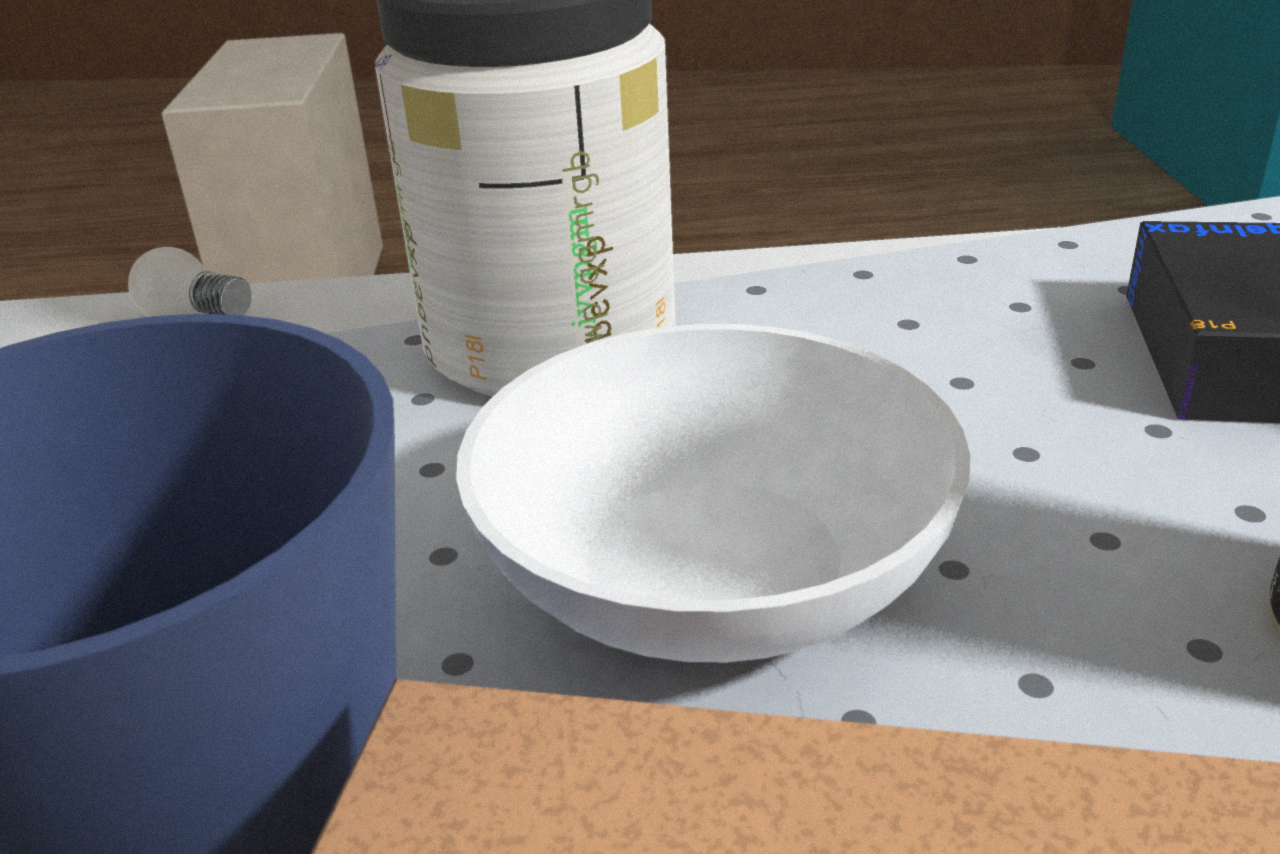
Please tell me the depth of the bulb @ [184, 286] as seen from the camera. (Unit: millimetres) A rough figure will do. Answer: 383 mm
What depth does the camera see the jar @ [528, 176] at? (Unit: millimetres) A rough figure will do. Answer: 300 mm
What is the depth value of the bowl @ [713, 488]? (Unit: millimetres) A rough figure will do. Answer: 296 mm
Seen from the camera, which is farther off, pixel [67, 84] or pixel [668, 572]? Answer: pixel [67, 84]
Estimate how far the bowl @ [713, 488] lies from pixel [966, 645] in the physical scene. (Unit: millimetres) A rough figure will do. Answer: 75 mm
